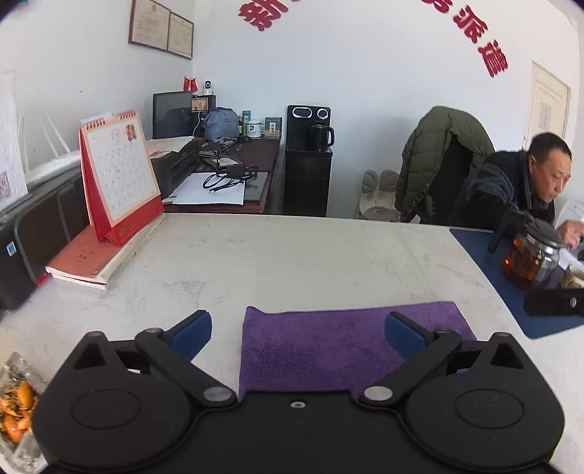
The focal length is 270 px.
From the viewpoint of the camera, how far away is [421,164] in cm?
122.8

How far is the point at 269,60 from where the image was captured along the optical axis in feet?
5.217

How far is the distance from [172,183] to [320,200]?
121.5 cm

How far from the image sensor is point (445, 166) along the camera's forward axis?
4.100 ft

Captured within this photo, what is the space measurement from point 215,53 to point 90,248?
182.7cm

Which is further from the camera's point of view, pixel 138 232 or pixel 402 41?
pixel 402 41

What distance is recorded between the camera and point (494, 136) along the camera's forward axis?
1.788m

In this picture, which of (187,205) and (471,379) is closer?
(471,379)

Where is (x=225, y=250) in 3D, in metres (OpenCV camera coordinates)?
(-0.143, -0.001, 0.517)

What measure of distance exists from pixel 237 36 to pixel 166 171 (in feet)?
4.948

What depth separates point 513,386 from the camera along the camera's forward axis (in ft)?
0.159

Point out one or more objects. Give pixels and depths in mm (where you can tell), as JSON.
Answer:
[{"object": "glass teapot", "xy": [533, 258]}, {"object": "book", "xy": [91, 262], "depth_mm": 403}, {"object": "purple towel", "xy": [350, 342], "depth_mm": 338}, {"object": "white marble table", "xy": [292, 255], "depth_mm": 515}, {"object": "seated person", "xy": [511, 186], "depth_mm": 700}, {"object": "blue mat", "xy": [485, 251], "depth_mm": 560}]

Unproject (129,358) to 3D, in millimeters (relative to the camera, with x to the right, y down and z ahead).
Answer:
(-58, 37, 75)

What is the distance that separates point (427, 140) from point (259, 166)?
829mm

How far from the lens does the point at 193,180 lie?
886 millimetres

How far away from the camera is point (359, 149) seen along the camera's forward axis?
1.916 m

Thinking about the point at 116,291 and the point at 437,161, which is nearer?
the point at 116,291

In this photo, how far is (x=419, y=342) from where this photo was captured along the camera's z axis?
0.098m
